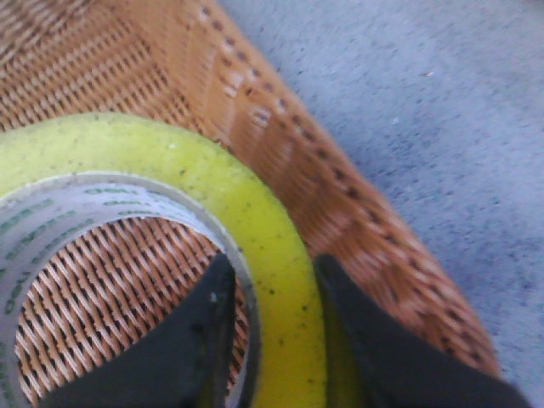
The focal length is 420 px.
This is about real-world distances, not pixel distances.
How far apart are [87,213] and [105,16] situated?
0.20 metres

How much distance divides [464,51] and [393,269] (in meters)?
0.17

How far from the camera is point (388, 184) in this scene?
246 mm

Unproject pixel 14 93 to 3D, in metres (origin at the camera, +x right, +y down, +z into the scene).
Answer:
(-0.162, -0.059, 0.267)

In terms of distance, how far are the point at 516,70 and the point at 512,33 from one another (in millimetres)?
26

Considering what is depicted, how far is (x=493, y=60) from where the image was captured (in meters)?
0.26

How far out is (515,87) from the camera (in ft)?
0.84

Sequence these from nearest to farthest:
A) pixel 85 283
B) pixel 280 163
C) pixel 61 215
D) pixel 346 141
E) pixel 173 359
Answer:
pixel 173 359 < pixel 61 215 < pixel 280 163 < pixel 85 283 < pixel 346 141

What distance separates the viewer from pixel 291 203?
21.4 cm

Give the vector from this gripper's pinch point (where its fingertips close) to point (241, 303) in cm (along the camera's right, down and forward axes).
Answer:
(-1.2, 1.2, 4.8)

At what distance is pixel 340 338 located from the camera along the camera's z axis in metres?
0.08

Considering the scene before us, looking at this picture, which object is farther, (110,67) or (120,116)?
(110,67)

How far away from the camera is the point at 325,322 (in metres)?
0.10

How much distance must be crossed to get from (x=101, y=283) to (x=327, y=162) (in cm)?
14.2

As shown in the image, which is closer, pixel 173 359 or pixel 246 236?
pixel 173 359

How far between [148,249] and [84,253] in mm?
36

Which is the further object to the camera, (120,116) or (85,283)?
(85,283)

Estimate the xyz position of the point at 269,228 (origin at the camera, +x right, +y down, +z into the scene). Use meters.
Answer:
(-0.001, 0.010, 0.106)

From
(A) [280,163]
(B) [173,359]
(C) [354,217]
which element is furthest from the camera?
(A) [280,163]

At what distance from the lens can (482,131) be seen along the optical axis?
0.822 ft

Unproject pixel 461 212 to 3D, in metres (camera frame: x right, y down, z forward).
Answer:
(0.107, 0.015, 0.237)

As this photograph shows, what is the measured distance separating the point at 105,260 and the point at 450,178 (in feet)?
0.66

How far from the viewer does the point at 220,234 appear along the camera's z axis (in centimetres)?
10.5

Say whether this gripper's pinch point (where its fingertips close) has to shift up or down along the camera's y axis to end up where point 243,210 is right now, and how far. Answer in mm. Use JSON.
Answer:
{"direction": "up", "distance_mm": 27}

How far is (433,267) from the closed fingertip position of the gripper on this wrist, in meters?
0.08

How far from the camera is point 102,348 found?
218 millimetres

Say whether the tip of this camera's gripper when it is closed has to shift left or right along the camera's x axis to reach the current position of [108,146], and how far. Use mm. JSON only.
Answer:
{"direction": "left", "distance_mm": 41}
